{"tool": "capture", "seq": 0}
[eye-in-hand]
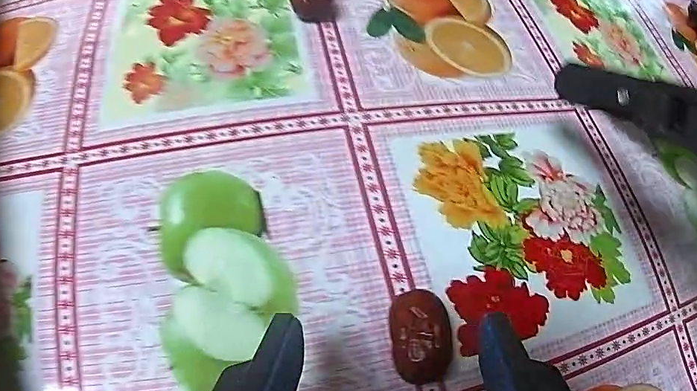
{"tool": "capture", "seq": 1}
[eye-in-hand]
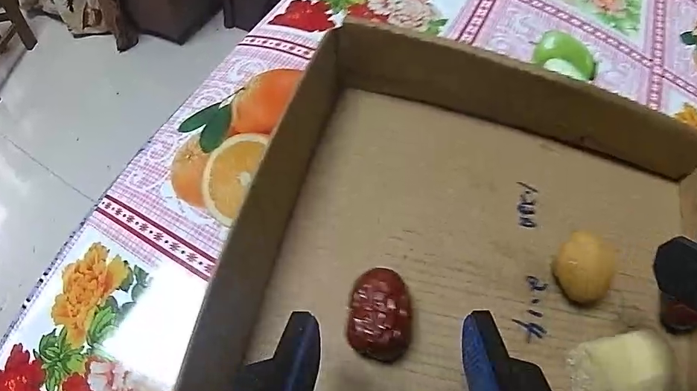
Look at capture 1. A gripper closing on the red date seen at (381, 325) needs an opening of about 0.02m.
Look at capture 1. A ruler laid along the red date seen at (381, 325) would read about 0.03m.
